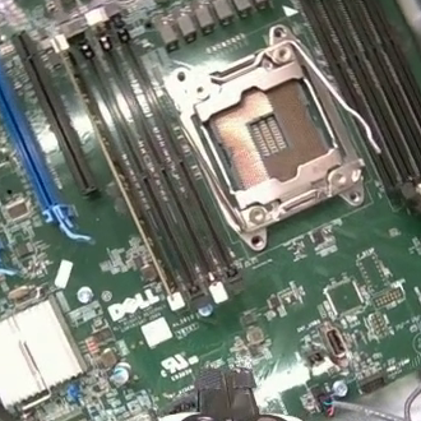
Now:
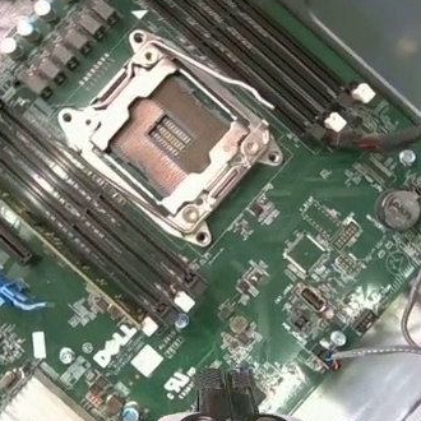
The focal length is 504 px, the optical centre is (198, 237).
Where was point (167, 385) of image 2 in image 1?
[165, 363]
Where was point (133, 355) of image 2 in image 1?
[146, 321]
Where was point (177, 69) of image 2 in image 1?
[302, 77]
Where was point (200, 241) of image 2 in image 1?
[254, 244]
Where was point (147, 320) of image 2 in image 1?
[176, 295]
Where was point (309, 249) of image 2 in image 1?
[349, 295]
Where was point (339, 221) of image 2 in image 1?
[388, 281]
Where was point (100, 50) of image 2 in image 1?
[238, 28]
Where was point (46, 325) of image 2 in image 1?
[77, 259]
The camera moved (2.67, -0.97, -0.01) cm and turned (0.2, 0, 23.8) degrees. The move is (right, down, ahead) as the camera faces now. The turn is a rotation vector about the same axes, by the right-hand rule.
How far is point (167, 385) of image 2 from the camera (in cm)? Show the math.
In image 1: (165, 363)
Lens distortion: small
Corrected for the turn = (165, 363) rotated by (-0.2, 0, -23.8) degrees = (219, 367)
Disparity in x = 219 - 167 = 52 px
Pixels from centre = 219 - 198 = 21 px
Depth = (focal length × move right - pixels from centre × move ahead) / disparity = (504 × 2.67 - 21 × (-0.01)) / 52 = (1345.68 - (-0.21)) / 52 = 1345.89 / 52 = 25.9 cm
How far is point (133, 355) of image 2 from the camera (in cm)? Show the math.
In image 1: (146, 321)
Lens distortion: small
Corrected for the turn = (146, 321) rotated by (-0.2, 0, -23.8) degrees = (185, 337)
Disparity in x = 185 - 133 = 52 px
Pixels from centre = 185 - 198 = -13 px
Depth = (focal length × move right - pixels from centre × move ahead) / disparity = (504 × 2.67 - (-13) × (-0.01)) / 52 = (1345.68 - 0.13) / 52 = 1345.55 / 52 = 25.9 cm
